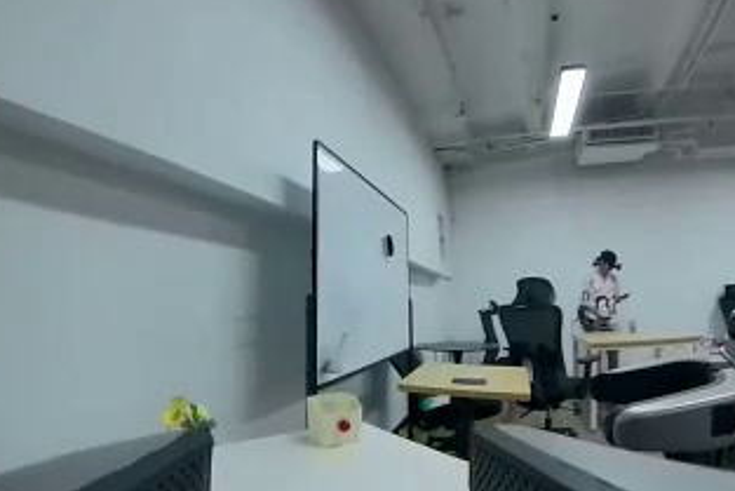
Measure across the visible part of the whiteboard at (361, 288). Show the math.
Actual span ≈ 91.7 cm
Endpoints: (361, 175), (361, 370)
Span in the image = 370 - 175 = 195 px
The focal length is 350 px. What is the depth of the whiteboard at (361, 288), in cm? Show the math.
Depth = focal length · actual span / span in the image = 350 · 91.7 / 195 = 164.6 cm
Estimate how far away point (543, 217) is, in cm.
441.5
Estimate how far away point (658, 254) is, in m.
3.560
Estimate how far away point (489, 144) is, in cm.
439.4
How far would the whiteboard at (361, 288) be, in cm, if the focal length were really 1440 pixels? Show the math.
Depth = focal length · actual span / span in the image = 1440 · 91.7 / 195 = 677.2 cm
